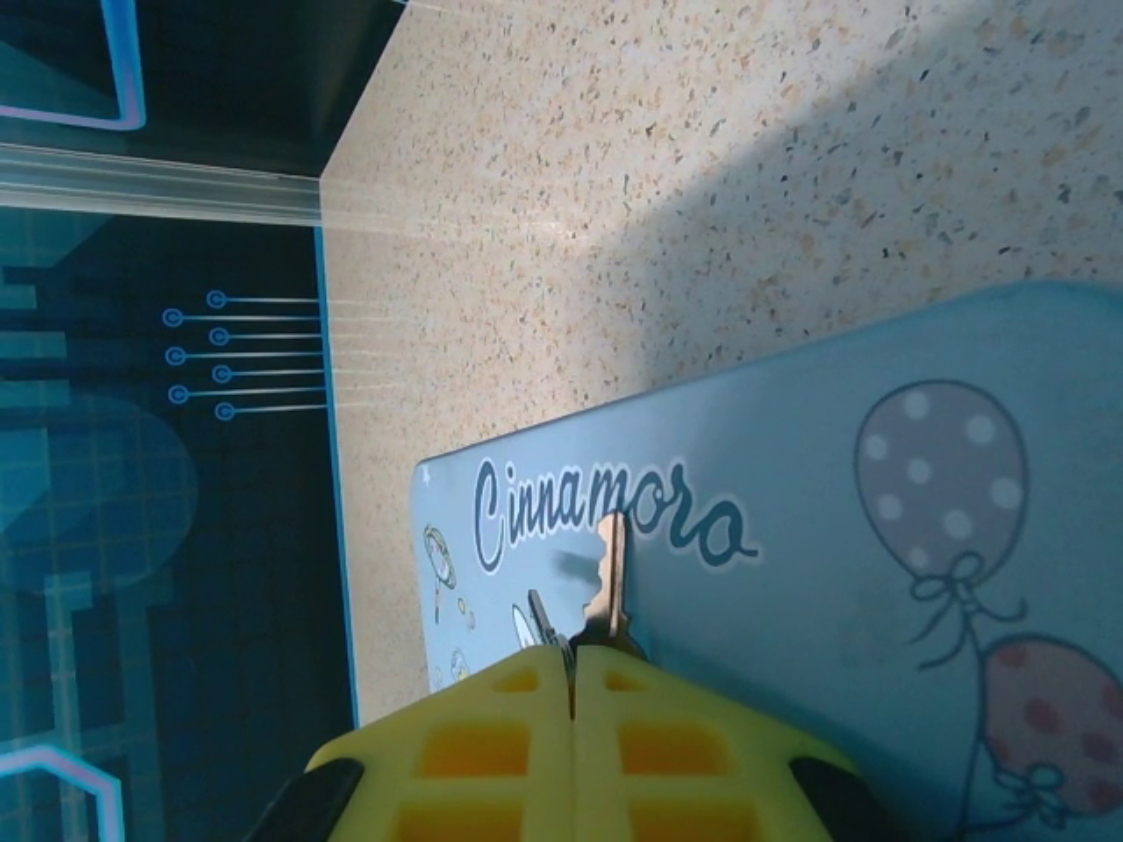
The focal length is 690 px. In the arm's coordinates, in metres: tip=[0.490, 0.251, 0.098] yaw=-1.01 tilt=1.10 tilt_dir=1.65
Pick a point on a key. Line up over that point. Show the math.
Key: pixel (607, 570)
Spot straight below the gripper: (637, 667)
Offset right in the image ≈ -0.006 m
Offset up in the image ≈ 0.012 m
Image right, in the arm's axes = (cos(yaw), sin(yaw)) = (cos(-1.01), sin(-1.01)) = (0.532, -0.847)
Image up, in the arm's axes = (-sin(yaw), cos(yaw)) = (0.847, 0.532)
Move = offset right * image right + offset up * image up = -0.006 * (0.532, -0.847) + 0.012 * (0.847, 0.532) = (0.007, 0.011) m
Goal = tip + move = (0.490, 0.251) + (0.007, 0.011) = (0.497, 0.262) m
Distance to move = sqrt(0.007^2 + 0.011^2) = 0.013 m
Lined up already (within 0.02 m)? 0.013 < 0.02, so yes
